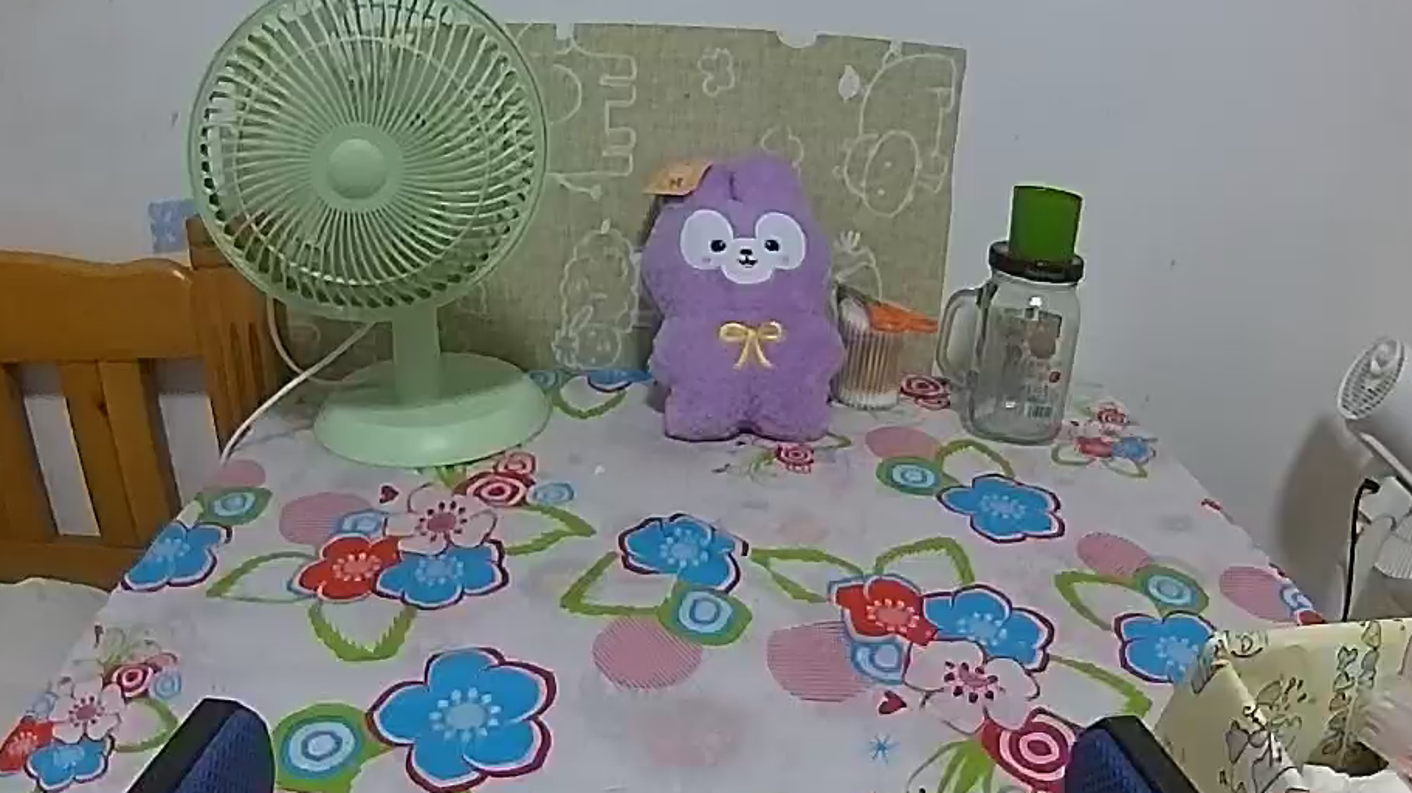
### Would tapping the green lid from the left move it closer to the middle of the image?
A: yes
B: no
B

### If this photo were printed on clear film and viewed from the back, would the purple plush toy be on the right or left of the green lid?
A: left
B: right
B

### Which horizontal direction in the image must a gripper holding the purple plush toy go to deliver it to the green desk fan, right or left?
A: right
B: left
B

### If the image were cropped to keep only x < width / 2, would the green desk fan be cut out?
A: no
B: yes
A

